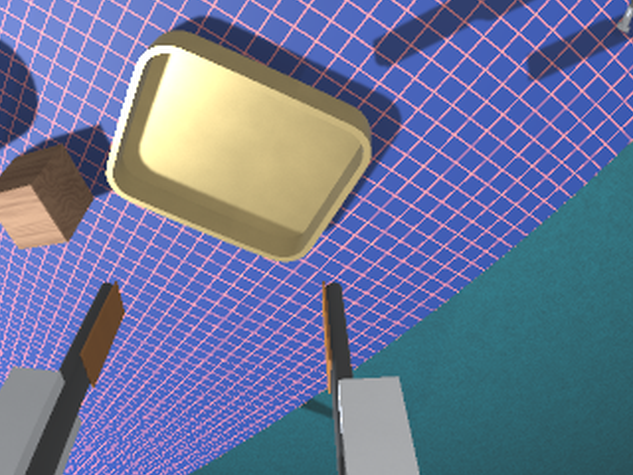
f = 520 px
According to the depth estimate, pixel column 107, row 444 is 57.5 centimeters from the camera.
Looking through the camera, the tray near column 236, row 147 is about 27.2 centimeters away.
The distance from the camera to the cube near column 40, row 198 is 25.7 centimeters.
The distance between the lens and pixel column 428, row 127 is 26.0 centimeters.
